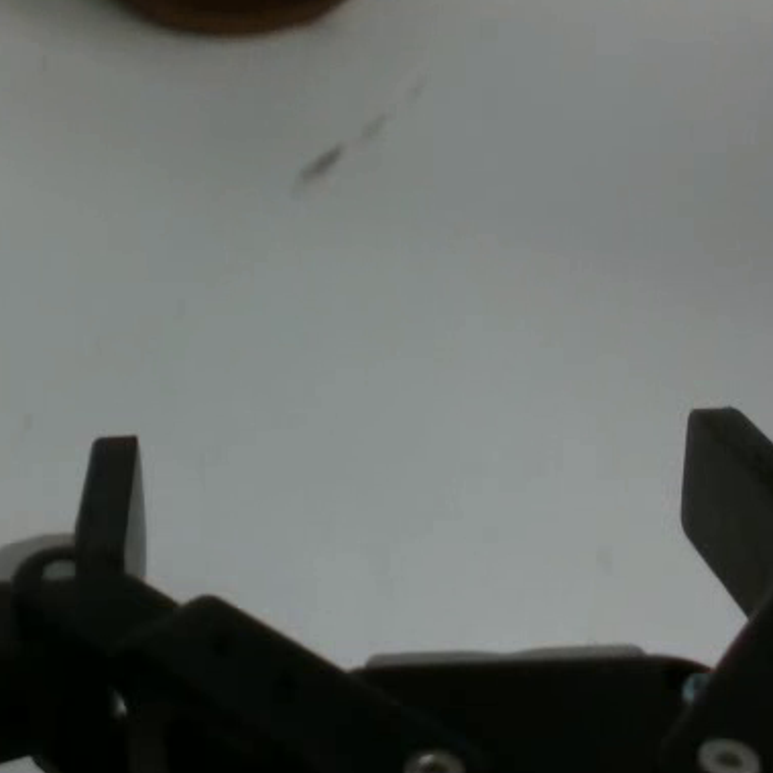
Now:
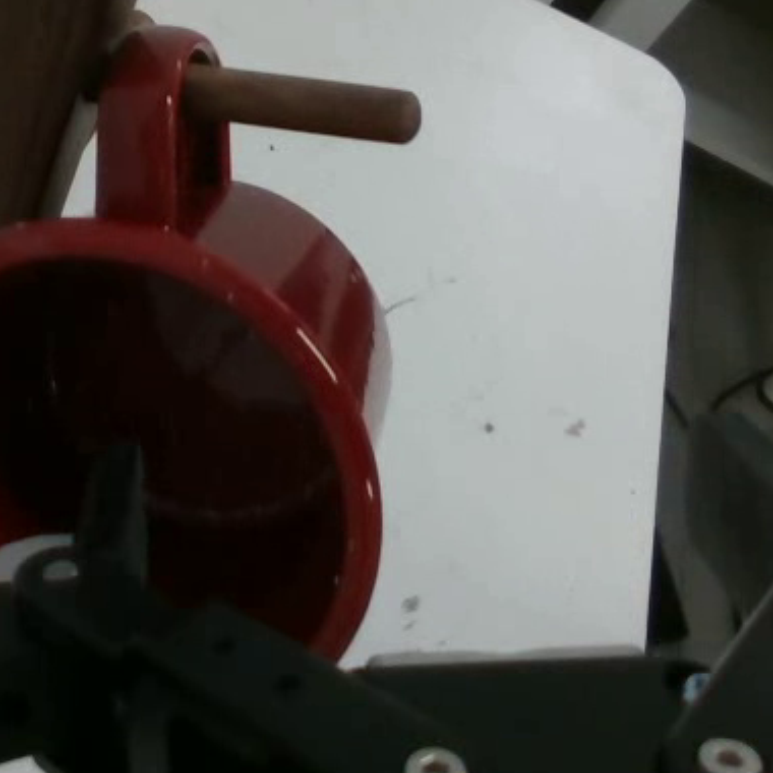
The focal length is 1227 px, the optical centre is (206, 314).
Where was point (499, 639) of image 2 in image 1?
out of view
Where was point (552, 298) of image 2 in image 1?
out of view
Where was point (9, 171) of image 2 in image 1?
out of view
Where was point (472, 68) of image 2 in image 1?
out of view
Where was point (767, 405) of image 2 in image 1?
out of view
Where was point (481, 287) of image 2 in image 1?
out of view
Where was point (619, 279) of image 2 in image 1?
out of view
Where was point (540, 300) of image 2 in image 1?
out of view
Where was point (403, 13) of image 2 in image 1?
out of view
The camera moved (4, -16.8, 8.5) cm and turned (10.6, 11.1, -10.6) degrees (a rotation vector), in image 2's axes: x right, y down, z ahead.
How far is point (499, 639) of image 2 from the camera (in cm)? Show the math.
Match in image 1: out of view, so can't triangulate
Depth ~ 49.9 cm
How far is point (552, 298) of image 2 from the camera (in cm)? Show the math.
Match in image 1: out of view, so can't triangulate
Depth ~ 60.9 cm
